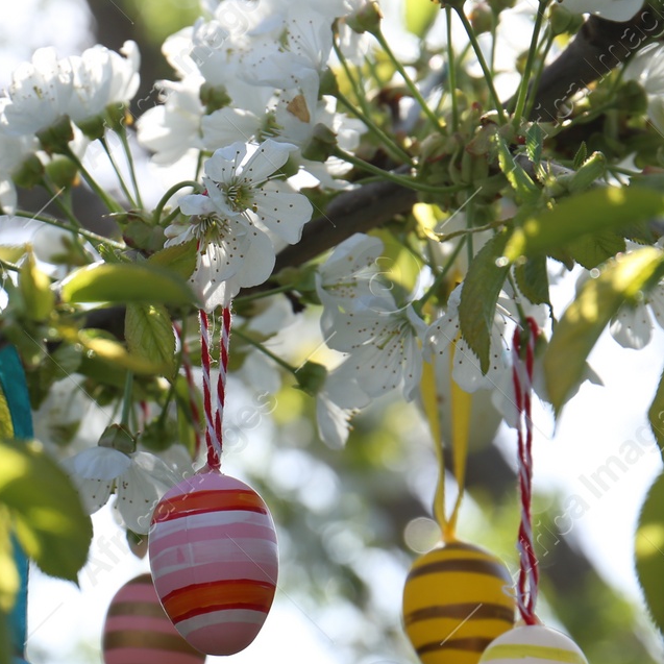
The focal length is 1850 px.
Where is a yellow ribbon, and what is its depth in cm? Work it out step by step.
Pixel: (456, 443)
Endpoints: (450, 345), (450, 542)
Size in pixels = 542 − 345 = 197 px
Real size ≈ 5.2 cm
Distance = focal length × real size ÷ size in pixels = 1850 × 5.2 ÷ 197 = 48.8 cm
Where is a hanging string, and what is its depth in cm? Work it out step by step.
Pixel: (524, 462)
Endpoints: (527, 318), (531, 625)
Size in pixels = √((531 − 527)² + (625 − 318)²) = 307 px
Real size ≈ 7.2 cm
Distance = focal length × real size ÷ size in pixels = 1850 × 7.2 ÷ 307 = 43.4 cm
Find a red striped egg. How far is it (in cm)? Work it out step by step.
Pixel: (214, 562)
Endpoints: (205, 472), (224, 654)
Size in pixels = √((224 − 205)² + (654 − 472)²) = 183 px
Real size ≈ 4.0 cm
Distance = focal length × real size ÷ size in pixels = 1850 × 4.0 ÷ 183 = 40.4 cm
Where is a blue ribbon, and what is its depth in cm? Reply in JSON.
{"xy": [22, 432], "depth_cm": 40.0}
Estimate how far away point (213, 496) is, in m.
0.410
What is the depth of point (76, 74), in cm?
45.7
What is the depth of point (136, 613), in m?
0.473
